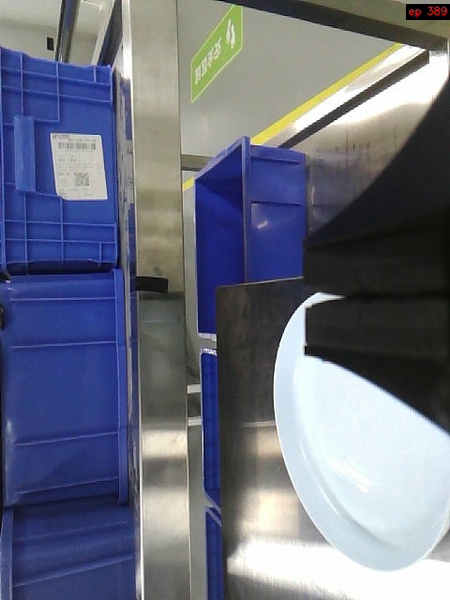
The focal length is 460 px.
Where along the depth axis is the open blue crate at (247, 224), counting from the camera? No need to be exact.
102 cm

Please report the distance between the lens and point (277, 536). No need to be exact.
45 cm

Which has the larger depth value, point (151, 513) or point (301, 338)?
point (151, 513)

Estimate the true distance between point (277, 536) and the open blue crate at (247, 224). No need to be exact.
70 cm

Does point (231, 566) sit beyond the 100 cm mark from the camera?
no

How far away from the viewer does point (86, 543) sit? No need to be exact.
59 cm

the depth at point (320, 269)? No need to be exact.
11 cm

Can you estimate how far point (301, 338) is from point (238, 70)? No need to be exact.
214 cm

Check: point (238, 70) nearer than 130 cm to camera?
no

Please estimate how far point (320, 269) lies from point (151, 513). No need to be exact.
51 cm

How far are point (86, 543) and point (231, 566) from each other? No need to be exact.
18 cm

